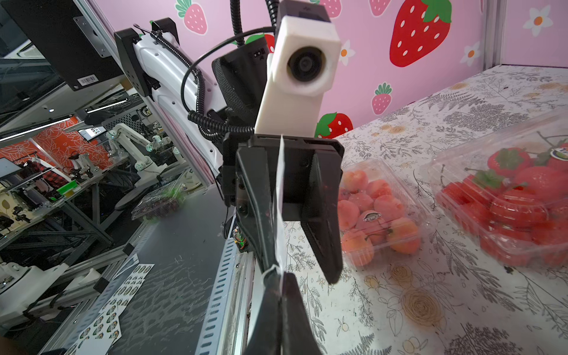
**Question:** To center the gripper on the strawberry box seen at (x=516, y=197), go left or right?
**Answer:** right

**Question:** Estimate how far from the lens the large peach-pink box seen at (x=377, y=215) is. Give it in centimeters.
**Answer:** 29 cm

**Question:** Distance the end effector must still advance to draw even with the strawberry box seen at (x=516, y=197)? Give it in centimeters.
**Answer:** 12 cm

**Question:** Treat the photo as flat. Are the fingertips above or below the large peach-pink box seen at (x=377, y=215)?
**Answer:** below

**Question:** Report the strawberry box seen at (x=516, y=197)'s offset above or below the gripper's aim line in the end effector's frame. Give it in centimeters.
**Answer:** down by 3 cm

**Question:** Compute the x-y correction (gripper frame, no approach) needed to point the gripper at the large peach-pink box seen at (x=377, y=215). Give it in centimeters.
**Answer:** right by 14 cm, then down by 9 cm

